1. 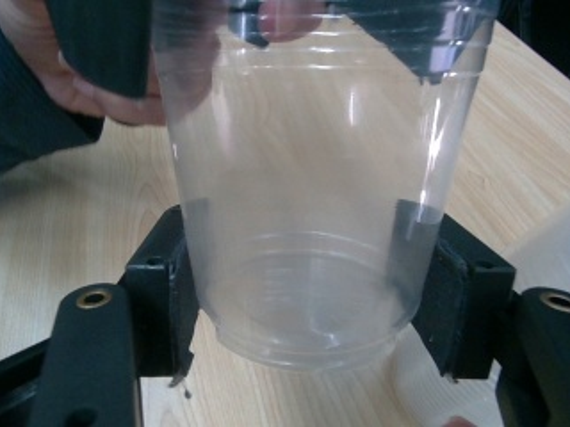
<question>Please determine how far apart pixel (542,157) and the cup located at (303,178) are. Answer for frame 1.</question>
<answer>about 0.389 metres</answer>
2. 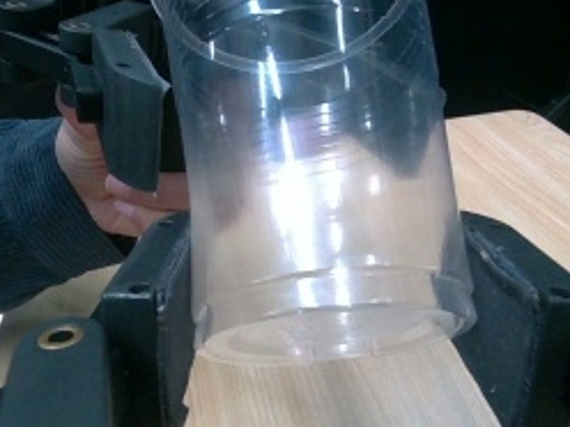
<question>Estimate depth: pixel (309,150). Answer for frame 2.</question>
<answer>about 0.078 metres</answer>
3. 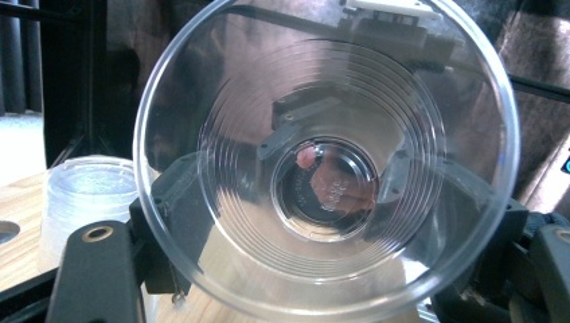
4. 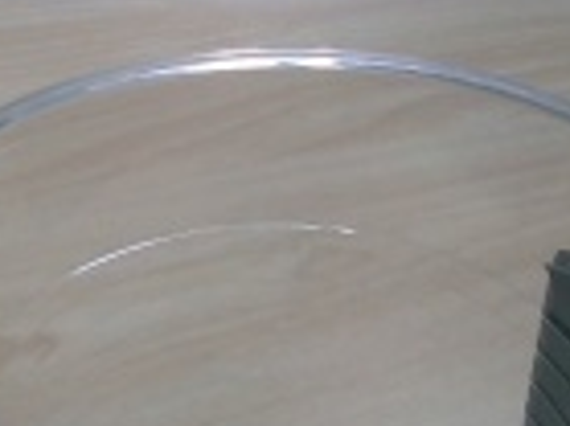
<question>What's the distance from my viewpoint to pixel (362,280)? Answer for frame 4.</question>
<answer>about 0.153 metres</answer>
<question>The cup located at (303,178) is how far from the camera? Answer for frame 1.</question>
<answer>about 0.068 metres</answer>
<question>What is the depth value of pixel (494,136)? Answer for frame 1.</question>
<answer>about 0.388 metres</answer>
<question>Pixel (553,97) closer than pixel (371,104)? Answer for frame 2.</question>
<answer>no</answer>
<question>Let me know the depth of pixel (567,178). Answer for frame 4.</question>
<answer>about 0.116 metres</answer>
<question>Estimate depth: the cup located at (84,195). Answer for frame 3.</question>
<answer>about 0.136 metres</answer>
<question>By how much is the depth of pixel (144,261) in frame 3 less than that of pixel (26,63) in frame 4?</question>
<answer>0.219 metres</answer>
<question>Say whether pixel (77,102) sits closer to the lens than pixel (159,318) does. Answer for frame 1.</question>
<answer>no</answer>
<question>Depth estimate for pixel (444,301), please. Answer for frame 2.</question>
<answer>about 0.079 metres</answer>
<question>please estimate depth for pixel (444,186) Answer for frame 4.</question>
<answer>about 0.133 metres</answer>
